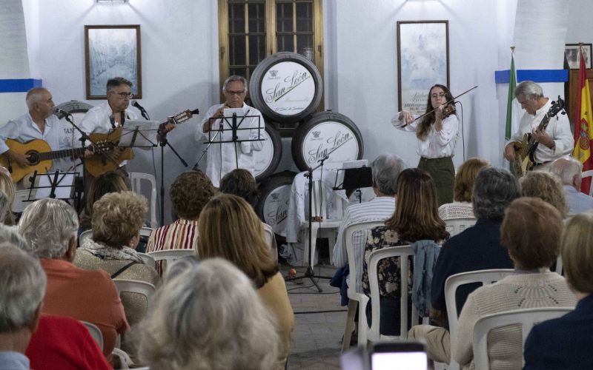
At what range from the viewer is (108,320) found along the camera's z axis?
8.87ft

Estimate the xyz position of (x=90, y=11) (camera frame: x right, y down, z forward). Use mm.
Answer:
(-2054, -1736, 8531)

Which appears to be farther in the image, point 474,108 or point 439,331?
point 474,108

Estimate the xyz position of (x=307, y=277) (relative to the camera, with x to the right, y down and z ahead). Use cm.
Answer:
(9, 75, 698)

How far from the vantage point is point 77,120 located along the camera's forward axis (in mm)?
7984

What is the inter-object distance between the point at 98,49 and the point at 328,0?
2.40m

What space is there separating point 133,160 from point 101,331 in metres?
6.04

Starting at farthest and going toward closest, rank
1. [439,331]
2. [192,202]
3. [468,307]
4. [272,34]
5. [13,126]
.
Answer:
[272,34]
[13,126]
[192,202]
[439,331]
[468,307]

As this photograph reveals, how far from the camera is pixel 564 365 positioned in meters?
2.02

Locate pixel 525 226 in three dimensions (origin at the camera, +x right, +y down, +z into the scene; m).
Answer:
(0.69, 0.13, 2.57)

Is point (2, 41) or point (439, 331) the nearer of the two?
point (439, 331)

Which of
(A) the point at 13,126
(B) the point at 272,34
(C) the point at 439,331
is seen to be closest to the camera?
(C) the point at 439,331

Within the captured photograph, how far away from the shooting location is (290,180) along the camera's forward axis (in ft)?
26.7

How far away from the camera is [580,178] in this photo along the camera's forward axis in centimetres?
477

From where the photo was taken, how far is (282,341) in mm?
2744

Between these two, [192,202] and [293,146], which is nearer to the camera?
[192,202]

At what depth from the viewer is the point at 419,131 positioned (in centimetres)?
743

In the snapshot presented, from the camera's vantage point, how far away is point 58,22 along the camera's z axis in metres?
8.53

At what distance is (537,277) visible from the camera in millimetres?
2582

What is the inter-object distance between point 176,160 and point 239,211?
19.9 feet

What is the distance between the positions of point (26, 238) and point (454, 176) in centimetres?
515

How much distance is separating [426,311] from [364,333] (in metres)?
0.50

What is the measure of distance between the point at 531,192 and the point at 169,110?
5.28 m
